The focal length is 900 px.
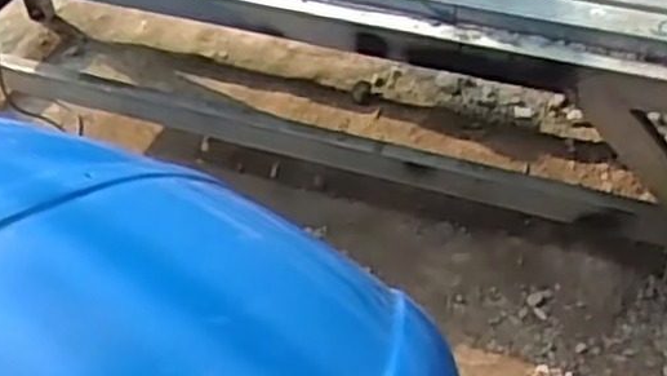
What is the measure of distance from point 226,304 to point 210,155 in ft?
4.029

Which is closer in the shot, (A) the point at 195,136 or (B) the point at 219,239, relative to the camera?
(B) the point at 219,239

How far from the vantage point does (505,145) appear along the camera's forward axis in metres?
1.909

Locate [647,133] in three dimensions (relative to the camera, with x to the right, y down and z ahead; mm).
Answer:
(498, -86, 1435)

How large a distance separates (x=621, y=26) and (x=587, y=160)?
1.708ft

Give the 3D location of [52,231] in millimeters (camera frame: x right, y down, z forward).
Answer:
(-230, 36, 736)

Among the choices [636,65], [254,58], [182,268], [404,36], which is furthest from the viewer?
[254,58]

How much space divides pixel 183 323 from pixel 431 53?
89.0cm

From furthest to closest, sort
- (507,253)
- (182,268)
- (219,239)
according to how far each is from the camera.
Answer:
(507,253)
(219,239)
(182,268)

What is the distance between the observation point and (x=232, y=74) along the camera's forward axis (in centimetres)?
214.2

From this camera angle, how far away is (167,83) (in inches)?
81.85

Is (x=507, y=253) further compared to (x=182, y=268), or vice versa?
(x=507, y=253)

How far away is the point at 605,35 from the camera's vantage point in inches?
53.56

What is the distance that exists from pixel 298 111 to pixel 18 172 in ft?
4.114

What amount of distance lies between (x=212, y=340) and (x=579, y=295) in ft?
3.632

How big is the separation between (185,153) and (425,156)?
59.6 cm

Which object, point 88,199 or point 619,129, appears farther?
point 619,129

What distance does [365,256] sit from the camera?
1758 millimetres

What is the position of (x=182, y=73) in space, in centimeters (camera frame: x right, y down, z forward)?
(-35.9, -27.3, 212.9)

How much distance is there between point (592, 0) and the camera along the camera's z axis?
55.16 inches

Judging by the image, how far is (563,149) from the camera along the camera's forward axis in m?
1.892

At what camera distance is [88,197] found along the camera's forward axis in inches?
31.39

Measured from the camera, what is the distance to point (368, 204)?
71.09 inches
